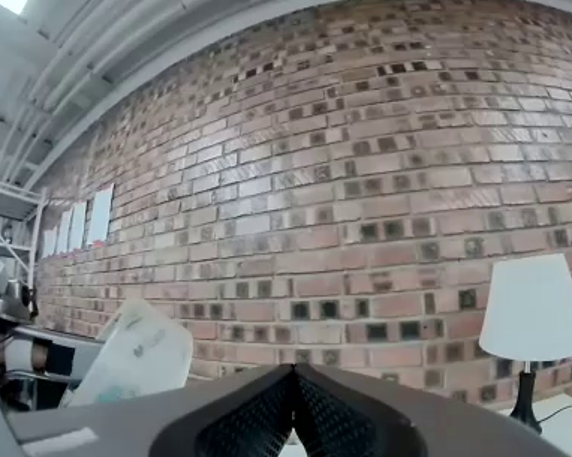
- Estimate how far from the lens point 378,150 is. [cm]
= 57.4
- Depth to point 258,349, please. [cm]
= 54.5
- Point 125,83 farther than point 309,354 by in cm?
= 89.4
